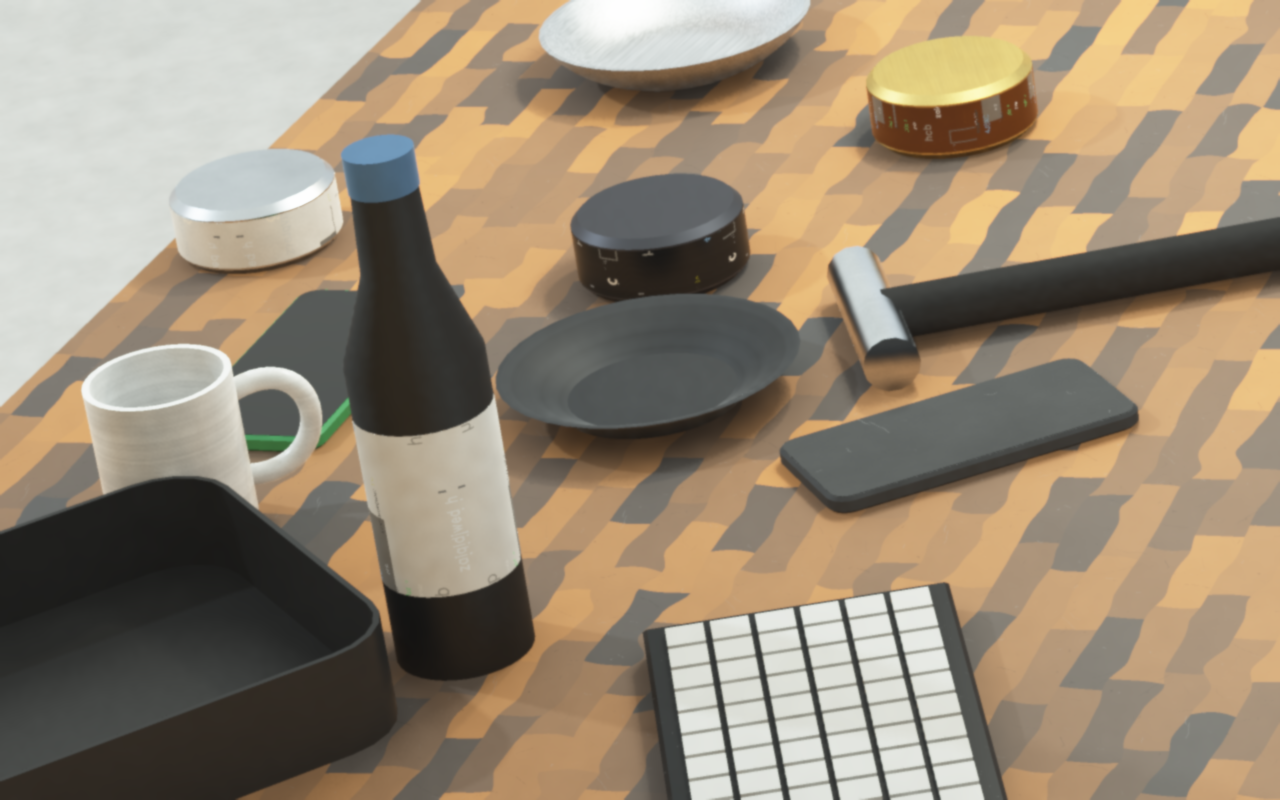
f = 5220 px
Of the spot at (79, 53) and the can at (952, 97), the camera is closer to the can at (952, 97).
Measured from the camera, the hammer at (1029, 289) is 8.0 feet away.
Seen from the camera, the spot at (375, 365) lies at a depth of 7.0 feet.
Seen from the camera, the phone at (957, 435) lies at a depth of 7.6 feet.
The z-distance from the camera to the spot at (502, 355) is 8.2 feet.
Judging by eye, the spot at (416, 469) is 7.1 feet from the camera.
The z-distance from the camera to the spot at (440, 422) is 7.0 feet.
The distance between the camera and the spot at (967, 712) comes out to 6.8 feet.
